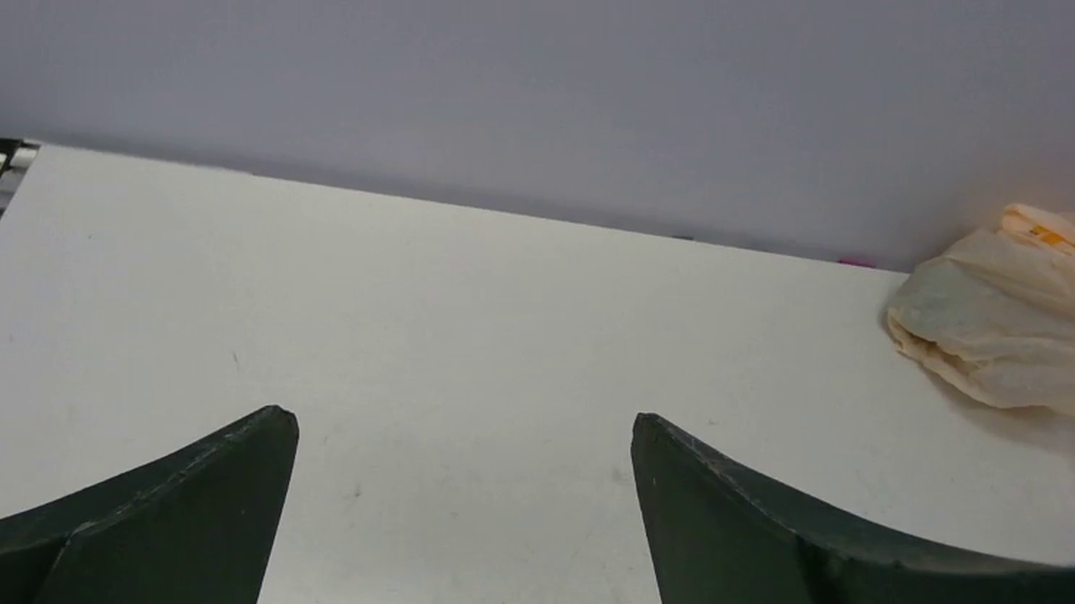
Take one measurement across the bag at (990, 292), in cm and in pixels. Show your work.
Physical span ≈ 15.9 cm
Edge pixels: (990, 230), (990, 404)
Span in the image = 404 − 230 = 174 px
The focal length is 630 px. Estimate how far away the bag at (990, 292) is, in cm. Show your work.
Depth = focal length × physical span / span in the image = 630 × 15.9 / 174 = 57.6 cm
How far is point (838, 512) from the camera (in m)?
0.089
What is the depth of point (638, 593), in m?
0.423
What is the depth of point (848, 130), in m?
0.528
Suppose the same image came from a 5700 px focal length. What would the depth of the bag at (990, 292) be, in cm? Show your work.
Depth = focal length × physical span / span in the image = 5700 × 15.9 / 174 = 520.9 cm
